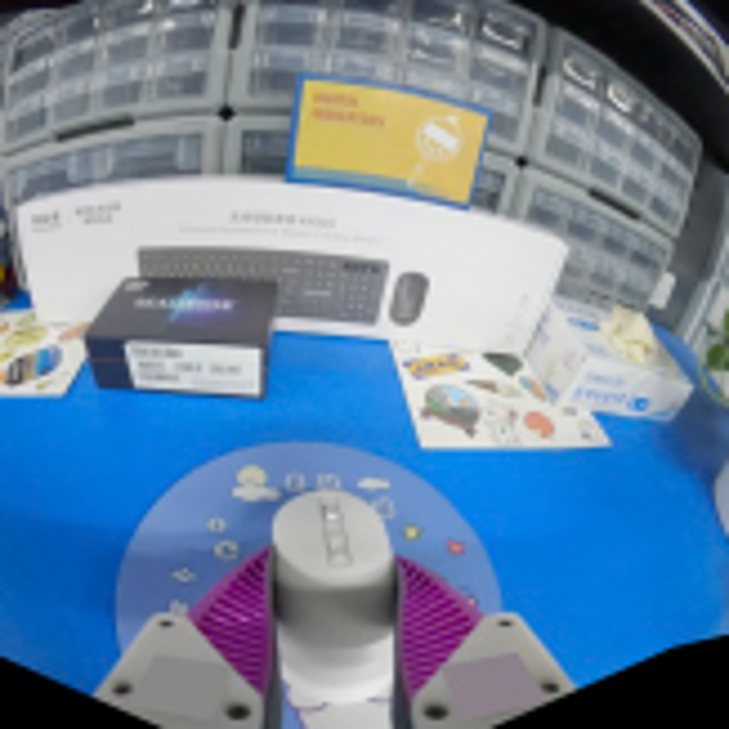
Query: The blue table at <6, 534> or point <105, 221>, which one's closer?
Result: The blue table at <6, 534> is closer.
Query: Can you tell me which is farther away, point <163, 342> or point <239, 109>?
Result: It's point <239, 109>.
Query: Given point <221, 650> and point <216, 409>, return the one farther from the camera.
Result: Point <216, 409>, by depth.
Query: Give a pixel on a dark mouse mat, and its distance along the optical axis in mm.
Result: There isn't a dark mouse mat in this view.
